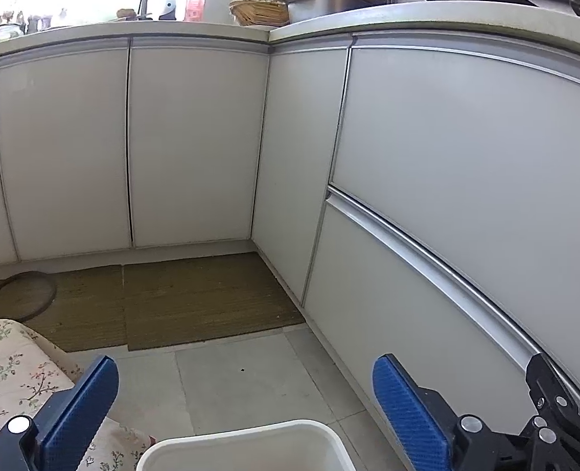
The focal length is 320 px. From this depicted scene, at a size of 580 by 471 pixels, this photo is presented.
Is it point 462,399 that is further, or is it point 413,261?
point 413,261

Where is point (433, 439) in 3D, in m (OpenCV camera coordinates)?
(0.039, 0.050, 0.063)

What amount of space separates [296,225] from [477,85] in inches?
21.67

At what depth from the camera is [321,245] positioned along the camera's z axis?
0.695 metres

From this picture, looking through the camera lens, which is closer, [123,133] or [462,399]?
[462,399]

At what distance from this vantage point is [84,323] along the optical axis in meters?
0.687

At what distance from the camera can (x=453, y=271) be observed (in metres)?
0.394

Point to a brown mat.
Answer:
(196,296)

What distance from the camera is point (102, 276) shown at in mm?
876

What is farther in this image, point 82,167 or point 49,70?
point 82,167

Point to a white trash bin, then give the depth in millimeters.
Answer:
[350,465], 266 millimeters

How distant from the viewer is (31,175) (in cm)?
65.5

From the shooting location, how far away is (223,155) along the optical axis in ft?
2.993

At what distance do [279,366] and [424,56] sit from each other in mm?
701

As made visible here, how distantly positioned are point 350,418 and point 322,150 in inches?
22.80

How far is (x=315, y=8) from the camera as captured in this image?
622 millimetres

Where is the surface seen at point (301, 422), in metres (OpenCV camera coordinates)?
(0.019, 0.206, 0.307)

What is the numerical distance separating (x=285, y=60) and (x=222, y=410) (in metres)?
0.867

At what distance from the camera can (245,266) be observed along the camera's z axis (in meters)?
1.059
